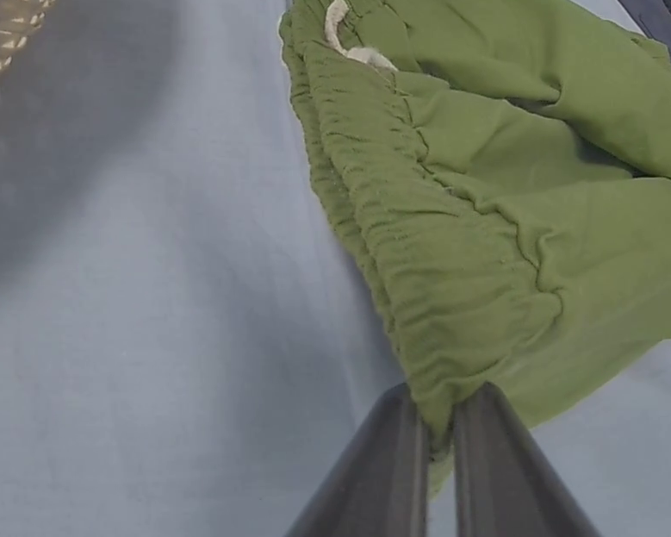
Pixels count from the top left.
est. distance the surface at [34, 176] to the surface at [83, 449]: 0.09 metres.
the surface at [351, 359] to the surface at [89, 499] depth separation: 0.04 metres.
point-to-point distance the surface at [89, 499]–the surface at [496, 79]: 0.21 metres.
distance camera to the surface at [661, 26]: 0.43 metres.
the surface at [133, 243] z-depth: 0.14 metres.
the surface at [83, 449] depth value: 0.12 metres.
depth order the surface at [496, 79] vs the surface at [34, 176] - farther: The surface at [496, 79].
